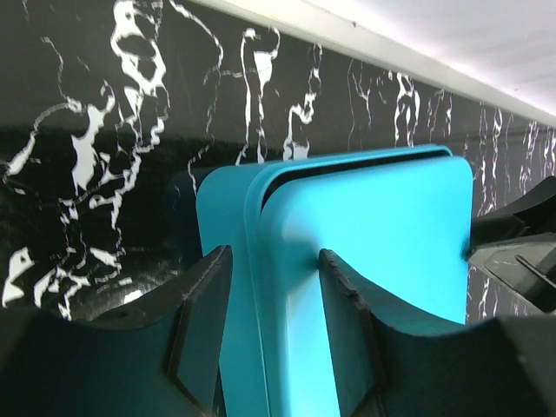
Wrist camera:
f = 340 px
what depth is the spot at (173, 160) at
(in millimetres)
Around 181 millimetres
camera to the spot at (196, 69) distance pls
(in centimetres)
Around 18.6 centimetres
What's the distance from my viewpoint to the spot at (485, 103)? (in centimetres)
Around 41.5 centimetres
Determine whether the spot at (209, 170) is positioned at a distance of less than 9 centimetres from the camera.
No
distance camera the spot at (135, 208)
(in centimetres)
Around 17.1 centimetres
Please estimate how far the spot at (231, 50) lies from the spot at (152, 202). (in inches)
Around 3.9 inches
